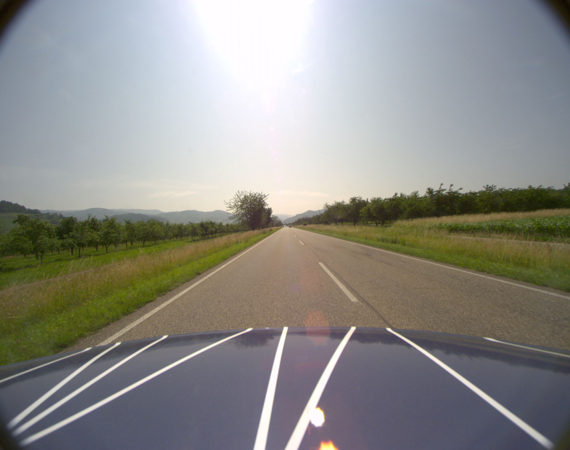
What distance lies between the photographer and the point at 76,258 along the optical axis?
25.0 meters

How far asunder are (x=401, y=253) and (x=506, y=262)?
3.47 m

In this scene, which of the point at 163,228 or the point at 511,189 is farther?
the point at 511,189

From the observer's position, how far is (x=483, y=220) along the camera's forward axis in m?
25.5

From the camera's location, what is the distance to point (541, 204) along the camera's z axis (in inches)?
2022

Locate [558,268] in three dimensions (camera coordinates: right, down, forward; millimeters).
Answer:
(7916, 1210, 5815)

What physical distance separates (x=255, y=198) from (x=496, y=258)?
147 feet

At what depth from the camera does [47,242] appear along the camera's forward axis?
20.9 meters

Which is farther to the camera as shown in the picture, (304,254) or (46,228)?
(46,228)

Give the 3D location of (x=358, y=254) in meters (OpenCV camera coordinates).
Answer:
(3.71, 1.42, 10.33)

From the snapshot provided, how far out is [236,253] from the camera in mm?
12384

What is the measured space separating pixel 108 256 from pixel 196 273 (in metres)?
26.3

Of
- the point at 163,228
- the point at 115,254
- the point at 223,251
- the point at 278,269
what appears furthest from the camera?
the point at 163,228

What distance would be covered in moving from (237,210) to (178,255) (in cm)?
3980

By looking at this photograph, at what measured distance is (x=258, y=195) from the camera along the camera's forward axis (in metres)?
52.4

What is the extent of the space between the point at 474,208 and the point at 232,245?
5252 centimetres

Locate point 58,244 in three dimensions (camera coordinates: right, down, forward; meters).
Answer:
(-24.00, 1.85, 21.10)

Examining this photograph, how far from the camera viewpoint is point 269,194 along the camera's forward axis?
49.3 m

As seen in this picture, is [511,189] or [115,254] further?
[511,189]

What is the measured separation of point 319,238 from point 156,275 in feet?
58.1

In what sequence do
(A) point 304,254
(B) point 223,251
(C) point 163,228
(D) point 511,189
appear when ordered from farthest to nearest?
(D) point 511,189, (C) point 163,228, (B) point 223,251, (A) point 304,254

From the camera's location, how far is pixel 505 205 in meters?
48.7

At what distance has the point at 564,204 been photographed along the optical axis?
54923 millimetres
